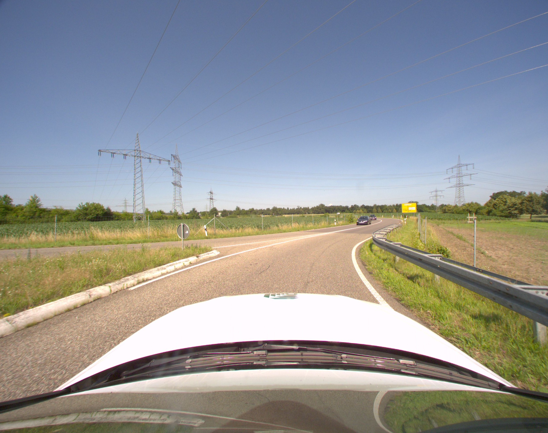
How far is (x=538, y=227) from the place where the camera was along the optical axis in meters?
31.6

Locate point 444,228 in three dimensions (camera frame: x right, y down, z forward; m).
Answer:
(28.43, 2.20, 34.90)

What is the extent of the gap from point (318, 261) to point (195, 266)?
13.1ft

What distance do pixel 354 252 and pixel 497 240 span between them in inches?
732

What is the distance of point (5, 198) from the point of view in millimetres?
65336

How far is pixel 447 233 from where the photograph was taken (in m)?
26.8

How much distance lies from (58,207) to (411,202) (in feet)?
387

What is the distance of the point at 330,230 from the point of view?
2175 cm

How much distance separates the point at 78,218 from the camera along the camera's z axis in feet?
251

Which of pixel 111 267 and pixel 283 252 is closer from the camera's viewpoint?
pixel 111 267

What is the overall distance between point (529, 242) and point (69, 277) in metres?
28.7

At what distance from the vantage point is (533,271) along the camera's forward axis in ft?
28.1

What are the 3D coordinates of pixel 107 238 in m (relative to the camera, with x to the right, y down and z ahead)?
(-11.76, 1.57, 14.13)

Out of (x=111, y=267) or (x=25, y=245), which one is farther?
(x=25, y=245)

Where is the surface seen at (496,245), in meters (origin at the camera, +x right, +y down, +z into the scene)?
(16.39, 2.23, 15.41)

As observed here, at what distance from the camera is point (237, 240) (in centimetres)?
1399

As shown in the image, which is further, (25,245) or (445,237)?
(445,237)

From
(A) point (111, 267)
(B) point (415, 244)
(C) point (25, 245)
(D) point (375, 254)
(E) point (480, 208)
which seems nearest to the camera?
(A) point (111, 267)

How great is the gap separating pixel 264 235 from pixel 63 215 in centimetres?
9546

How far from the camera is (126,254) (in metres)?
6.53

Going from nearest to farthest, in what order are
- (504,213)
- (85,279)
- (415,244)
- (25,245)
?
(85,279) < (415,244) < (25,245) < (504,213)

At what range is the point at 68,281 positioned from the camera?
395 cm

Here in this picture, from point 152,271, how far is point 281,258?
13.2 feet
